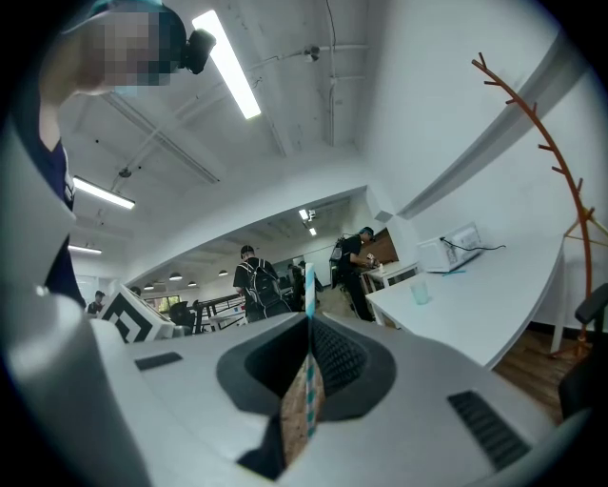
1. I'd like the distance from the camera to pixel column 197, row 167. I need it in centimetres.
220.6 cm.
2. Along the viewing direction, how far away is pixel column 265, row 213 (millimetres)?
2386 mm.
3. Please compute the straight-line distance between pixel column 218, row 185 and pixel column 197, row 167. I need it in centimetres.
56.7 cm.
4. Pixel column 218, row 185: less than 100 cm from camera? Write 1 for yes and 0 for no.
0
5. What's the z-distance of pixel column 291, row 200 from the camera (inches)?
92.0 in.
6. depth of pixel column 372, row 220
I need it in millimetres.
3087 mm.
